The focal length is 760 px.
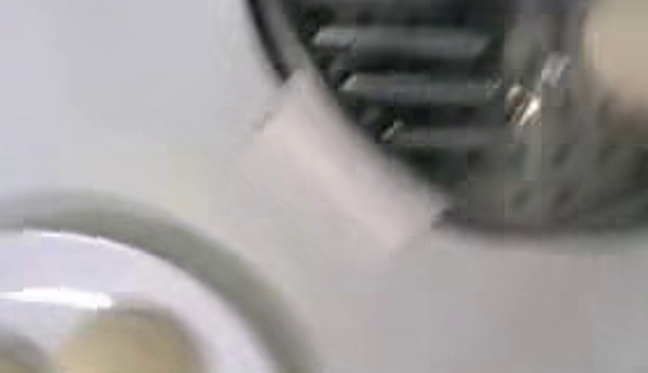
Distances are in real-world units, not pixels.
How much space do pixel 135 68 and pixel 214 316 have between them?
0.164m

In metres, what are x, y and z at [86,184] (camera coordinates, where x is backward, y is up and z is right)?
(-0.503, 0.000, -0.145)

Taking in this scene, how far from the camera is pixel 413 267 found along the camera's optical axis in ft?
1.688

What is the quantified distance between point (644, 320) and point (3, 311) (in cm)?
42.9

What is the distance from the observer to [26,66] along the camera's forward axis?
507 mm

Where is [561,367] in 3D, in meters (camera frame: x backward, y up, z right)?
(-0.517, -0.129, 0.170)

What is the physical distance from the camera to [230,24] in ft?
1.702

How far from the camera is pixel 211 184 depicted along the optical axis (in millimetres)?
509

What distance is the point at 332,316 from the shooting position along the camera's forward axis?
0.505 m

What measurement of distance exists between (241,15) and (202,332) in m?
0.205

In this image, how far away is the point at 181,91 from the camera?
513mm

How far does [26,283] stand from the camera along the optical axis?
19.11 inches

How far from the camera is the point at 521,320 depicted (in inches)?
20.38

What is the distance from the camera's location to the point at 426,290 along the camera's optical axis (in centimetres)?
51.4

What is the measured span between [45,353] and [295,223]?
0.171m

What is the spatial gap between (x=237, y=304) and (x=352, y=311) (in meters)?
0.076

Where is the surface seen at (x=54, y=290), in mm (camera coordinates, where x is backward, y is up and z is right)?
(-485, -65, -161)
